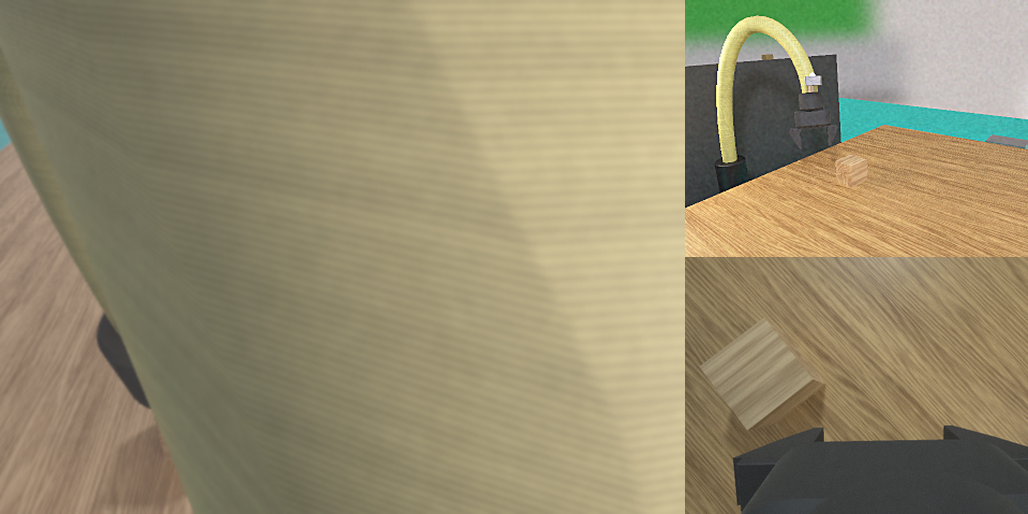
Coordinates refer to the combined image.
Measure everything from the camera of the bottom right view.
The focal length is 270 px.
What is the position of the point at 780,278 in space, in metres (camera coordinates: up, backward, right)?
(0.104, -0.266, -0.074)

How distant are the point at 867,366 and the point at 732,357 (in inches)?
4.50

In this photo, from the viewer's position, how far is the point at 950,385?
0.251 m

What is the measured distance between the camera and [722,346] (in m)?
0.265

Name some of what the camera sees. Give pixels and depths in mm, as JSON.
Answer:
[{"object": "block", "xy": [762, 376], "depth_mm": 201}]

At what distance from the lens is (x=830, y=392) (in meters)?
0.257

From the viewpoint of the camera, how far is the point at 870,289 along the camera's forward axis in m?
0.261

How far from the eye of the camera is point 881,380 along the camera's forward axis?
25.5 centimetres

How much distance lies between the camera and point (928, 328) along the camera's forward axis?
0.255m

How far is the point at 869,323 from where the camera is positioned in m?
0.259

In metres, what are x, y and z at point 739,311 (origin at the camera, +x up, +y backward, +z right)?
(0.071, -0.266, -0.111)

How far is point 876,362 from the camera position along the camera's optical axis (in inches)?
10.08
